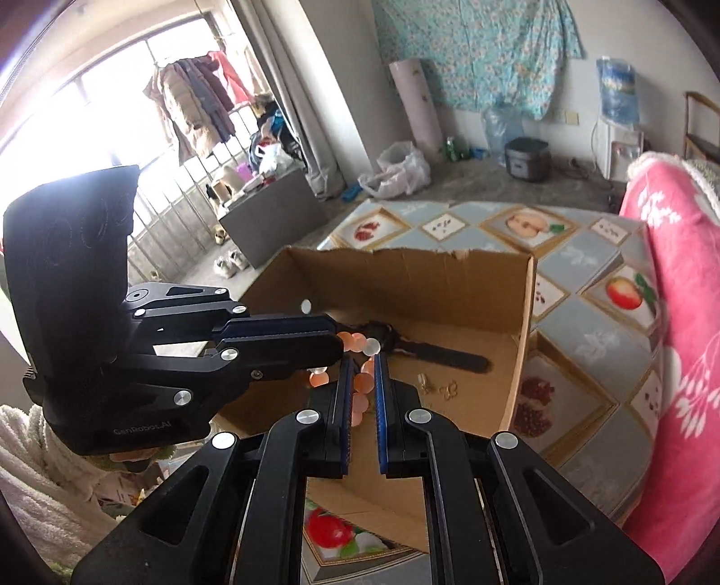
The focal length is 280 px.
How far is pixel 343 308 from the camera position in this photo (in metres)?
0.388

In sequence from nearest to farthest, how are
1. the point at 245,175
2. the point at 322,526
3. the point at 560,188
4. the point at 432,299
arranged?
1. the point at 322,526
2. the point at 432,299
3. the point at 560,188
4. the point at 245,175

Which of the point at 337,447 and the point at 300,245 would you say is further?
the point at 300,245

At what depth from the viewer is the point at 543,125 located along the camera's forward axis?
128.2 centimetres

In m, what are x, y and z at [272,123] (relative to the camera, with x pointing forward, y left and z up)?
(1.629, 0.679, 1.246)

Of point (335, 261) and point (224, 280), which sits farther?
point (224, 280)

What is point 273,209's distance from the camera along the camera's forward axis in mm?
1450

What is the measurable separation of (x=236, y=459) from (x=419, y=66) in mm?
2077

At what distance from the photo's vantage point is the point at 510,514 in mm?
40

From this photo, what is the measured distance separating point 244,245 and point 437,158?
4.646 ft

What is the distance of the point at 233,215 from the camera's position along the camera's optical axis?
1.332m

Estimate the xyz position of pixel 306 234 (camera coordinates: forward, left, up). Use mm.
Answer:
(1656, 375, 390)

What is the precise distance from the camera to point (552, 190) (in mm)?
1205

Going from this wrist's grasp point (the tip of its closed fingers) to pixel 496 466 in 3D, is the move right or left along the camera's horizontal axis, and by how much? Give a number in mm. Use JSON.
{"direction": "right", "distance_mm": 32}

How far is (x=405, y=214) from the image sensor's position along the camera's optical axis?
0.561m

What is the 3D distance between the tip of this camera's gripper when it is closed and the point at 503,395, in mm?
177

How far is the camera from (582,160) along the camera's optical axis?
4.192 ft

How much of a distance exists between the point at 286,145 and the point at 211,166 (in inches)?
33.66

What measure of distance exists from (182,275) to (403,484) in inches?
100.69

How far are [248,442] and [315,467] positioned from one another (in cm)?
2.1

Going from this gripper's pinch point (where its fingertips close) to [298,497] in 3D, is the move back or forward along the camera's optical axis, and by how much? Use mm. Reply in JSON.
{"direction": "back", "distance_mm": 81}

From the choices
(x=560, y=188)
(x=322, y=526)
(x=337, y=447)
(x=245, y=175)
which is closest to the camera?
(x=337, y=447)

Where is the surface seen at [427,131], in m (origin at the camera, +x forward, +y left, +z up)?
(1.645, -0.420, 1.152)

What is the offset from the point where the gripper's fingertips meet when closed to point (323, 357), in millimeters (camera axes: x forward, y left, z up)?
(-14, 20, 11)

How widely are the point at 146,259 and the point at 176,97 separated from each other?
4.372ft

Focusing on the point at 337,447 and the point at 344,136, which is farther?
the point at 344,136

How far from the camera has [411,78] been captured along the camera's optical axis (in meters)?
1.385
